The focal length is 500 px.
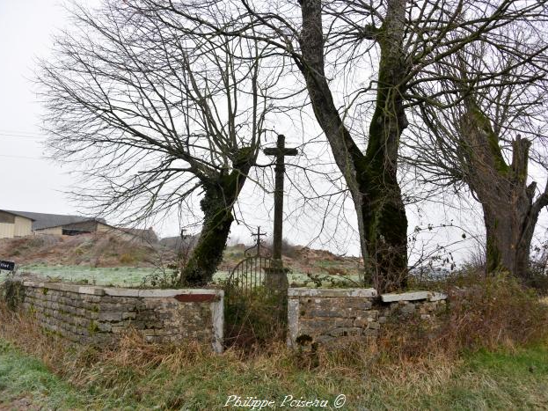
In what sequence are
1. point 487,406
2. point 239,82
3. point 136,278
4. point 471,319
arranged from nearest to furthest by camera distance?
point 487,406 → point 471,319 → point 239,82 → point 136,278

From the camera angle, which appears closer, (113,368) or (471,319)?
(113,368)

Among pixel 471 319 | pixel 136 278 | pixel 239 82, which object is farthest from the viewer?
pixel 136 278

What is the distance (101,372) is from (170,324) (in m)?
1.09

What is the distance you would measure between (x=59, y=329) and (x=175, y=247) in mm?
2462

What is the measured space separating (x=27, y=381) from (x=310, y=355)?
3753 mm

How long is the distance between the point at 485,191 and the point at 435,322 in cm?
297

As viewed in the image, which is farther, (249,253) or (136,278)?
(136,278)

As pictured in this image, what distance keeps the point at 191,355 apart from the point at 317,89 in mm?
5261

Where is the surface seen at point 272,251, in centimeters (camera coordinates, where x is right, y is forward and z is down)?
(-3, 939, 86)

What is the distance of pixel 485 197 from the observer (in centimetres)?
976

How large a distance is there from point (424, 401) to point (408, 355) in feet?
3.52

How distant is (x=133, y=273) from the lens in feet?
57.5

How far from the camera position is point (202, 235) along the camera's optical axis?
9.45 meters

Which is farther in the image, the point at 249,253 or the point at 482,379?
the point at 249,253

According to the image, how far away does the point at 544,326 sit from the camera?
358 inches

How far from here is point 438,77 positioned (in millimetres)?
8440

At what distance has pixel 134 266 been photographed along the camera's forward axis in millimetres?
21466

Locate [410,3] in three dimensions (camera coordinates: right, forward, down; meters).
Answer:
(2.26, 8.21, -3.36)

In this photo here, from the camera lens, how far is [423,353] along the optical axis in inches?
279

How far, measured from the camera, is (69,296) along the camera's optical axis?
7.98m

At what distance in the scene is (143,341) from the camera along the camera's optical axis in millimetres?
6916

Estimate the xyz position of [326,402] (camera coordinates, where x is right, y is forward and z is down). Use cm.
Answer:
(62, 582, 231)
